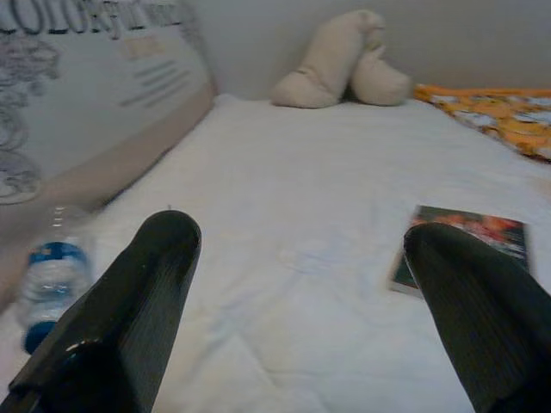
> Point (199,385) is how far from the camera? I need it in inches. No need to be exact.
Approx. 12 inches
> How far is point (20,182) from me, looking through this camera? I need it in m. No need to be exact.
Approx. 0.43 metres
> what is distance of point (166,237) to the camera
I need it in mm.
Approx. 85 millimetres
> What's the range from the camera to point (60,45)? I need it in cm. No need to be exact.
Approx. 54 centimetres
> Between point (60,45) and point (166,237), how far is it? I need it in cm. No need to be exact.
Approx. 61 centimetres
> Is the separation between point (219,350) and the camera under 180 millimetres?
No
